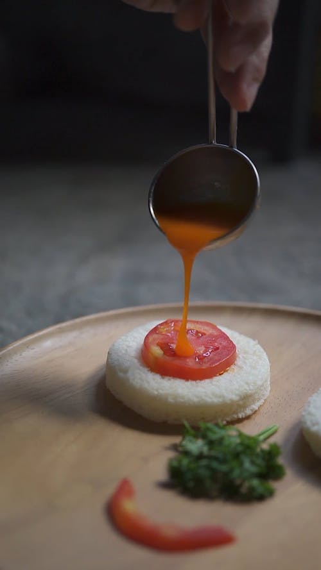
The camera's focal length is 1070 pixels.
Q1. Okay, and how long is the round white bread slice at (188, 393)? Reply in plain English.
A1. The actual length of the round white bread slice at (188, 393) is close to 7.3cm.

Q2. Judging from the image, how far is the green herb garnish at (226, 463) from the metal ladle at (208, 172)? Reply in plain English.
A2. Measured in 3D, the distance from the green herb garnish at (226, 463) to the metal ladle at (208, 172) is 14.5cm.

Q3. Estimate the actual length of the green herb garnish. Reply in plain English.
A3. The real-world length of the green herb garnish comes to approximately 4.6cm.

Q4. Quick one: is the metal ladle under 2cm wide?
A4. no

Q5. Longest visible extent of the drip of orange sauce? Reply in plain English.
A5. The maximum extent of the drip of orange sauce is roughly 6.3cm.

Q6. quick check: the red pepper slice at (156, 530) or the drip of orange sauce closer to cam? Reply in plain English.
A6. Weighing the red pepper slice at (156, 530) against the drip of orange sauce for camera distance, the nearer is the red pepper slice.

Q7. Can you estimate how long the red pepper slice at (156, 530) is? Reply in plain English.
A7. The span of the red pepper slice at (156, 530) along its longest direction is 4.8cm.

